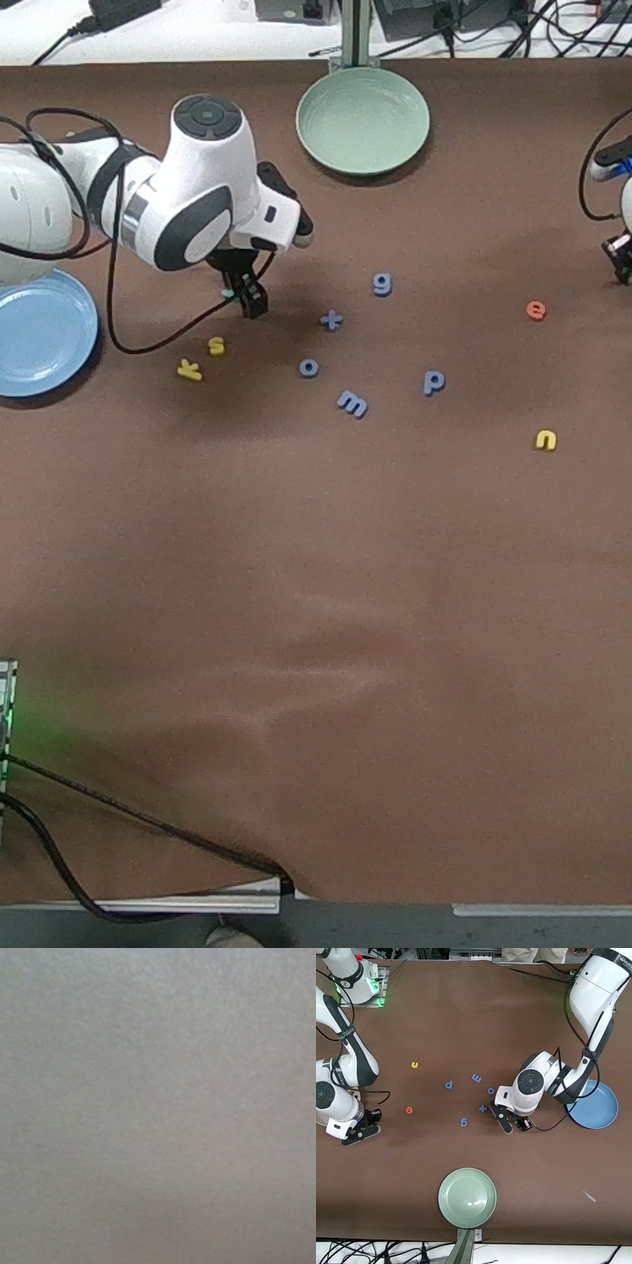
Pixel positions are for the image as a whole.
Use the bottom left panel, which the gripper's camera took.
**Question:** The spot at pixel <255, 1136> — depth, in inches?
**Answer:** 5.8 inches

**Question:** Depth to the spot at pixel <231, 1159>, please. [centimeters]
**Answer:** 14.9 centimeters

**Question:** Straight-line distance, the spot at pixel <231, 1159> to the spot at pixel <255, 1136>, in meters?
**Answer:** 0.008 meters

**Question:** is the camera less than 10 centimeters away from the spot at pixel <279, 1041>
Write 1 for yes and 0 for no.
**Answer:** 0

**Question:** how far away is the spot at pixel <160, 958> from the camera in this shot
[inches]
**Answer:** 6.0 inches

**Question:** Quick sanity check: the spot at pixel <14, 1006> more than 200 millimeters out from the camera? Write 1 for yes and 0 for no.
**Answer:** 0

